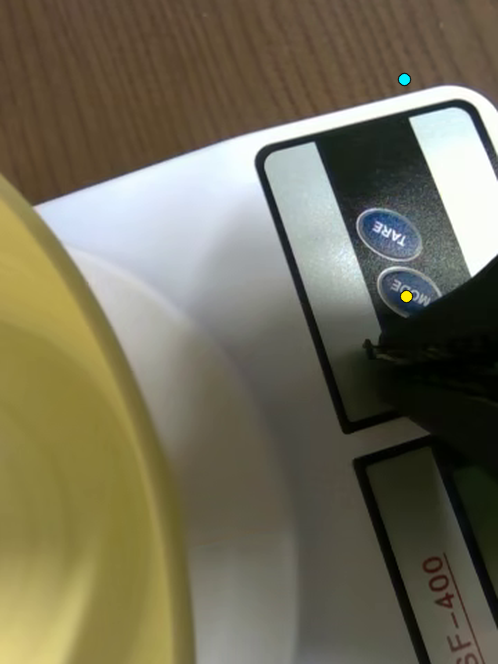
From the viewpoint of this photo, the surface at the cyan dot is 0.132 metres away.
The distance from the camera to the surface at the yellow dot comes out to 0.100 metres.
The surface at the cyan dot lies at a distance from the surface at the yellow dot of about 0.072 metres.
